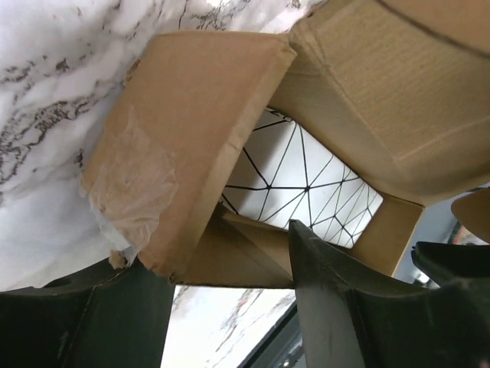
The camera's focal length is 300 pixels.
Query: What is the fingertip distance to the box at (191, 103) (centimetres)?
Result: 7.6 centimeters.
